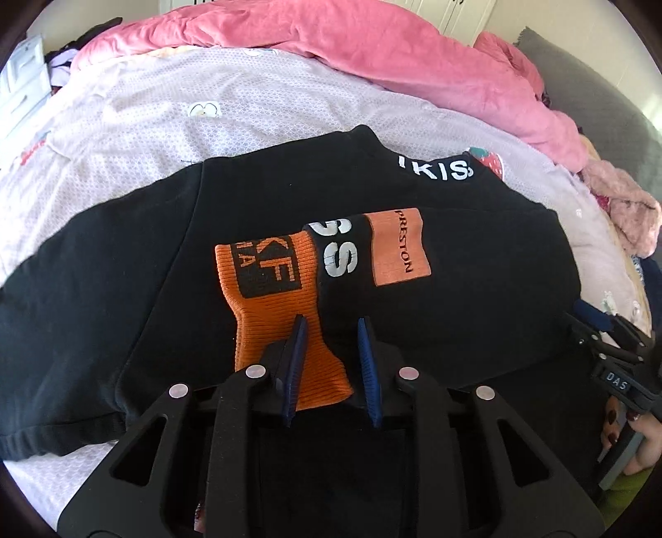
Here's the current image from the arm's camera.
Q: What distance is pixel 542,306 from the camera at?
A: Around 15.6 centimetres
Q: What distance is pixel 272,241 from the camera at?
A: Around 12.1 centimetres
Q: What distance is pixel 513,287 from the camera at?
A: Around 15.8 centimetres
Q: What distance is pixel 511,174 from the camera at?
A: Around 25.1 centimetres
Q: What distance is pixel 533,346 from the camera at?
A: Around 13.5 centimetres
Q: What distance is pixel 178,398 from the camera at?
A: Around 6.0 centimetres
